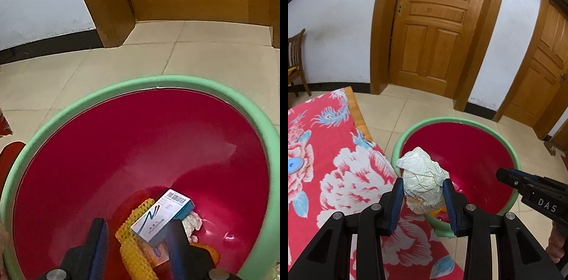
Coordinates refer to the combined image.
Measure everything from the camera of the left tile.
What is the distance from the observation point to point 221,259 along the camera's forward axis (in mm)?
338

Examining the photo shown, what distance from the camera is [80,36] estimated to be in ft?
4.527

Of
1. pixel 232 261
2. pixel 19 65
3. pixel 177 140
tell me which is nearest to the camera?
pixel 177 140

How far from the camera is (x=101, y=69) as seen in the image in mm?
1262

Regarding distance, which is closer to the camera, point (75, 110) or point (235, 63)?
point (75, 110)

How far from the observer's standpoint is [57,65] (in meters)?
1.433

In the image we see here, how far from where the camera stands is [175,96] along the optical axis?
25.2 cm

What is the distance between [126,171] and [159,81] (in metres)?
0.143

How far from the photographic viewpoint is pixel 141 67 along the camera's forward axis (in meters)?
1.179

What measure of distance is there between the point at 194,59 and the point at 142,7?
527mm

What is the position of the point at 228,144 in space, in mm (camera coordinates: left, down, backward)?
(-88, 4, -250)

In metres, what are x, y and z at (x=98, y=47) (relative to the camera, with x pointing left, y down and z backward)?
(0.235, -0.527, -1.409)

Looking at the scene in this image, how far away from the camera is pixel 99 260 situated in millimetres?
87

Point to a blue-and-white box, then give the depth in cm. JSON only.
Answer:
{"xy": [162, 214], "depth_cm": 36.3}

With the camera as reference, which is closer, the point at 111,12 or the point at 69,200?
the point at 69,200

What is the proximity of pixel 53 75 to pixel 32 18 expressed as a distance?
39.9 centimetres

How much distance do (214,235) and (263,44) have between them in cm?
102.9

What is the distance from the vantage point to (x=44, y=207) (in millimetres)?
265
